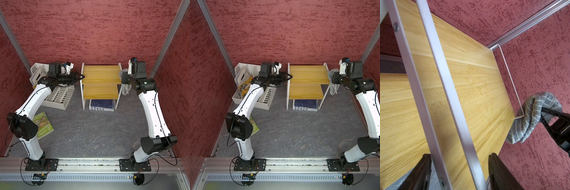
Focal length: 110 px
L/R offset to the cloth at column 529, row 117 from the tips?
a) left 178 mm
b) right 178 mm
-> b) right 178 mm
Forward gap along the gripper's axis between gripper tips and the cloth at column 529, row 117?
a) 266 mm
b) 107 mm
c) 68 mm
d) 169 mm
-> d) 169 mm
